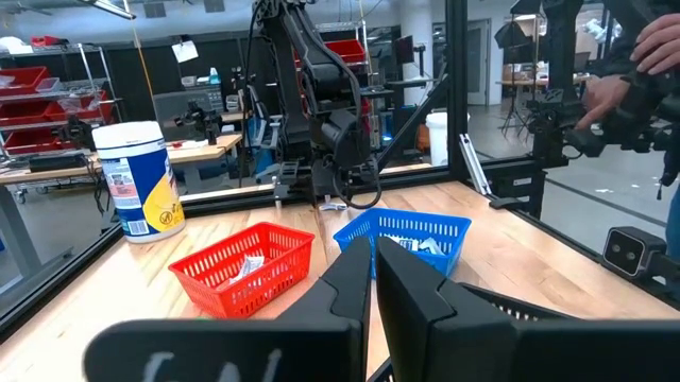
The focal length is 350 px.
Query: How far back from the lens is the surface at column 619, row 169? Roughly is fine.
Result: Looks like 302 cm.
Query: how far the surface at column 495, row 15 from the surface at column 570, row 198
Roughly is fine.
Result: Best guess: 256 cm.
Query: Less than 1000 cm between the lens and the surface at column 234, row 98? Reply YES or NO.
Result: YES
